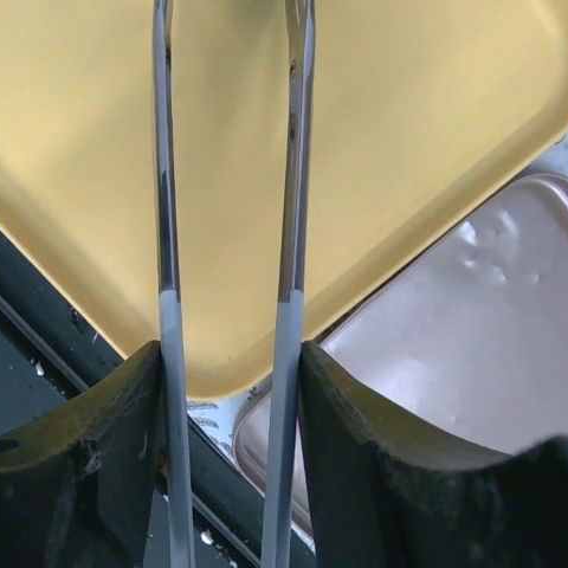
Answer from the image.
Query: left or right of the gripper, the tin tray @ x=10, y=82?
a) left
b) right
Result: a) left
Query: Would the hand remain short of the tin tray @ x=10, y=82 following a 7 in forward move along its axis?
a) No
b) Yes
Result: a) No
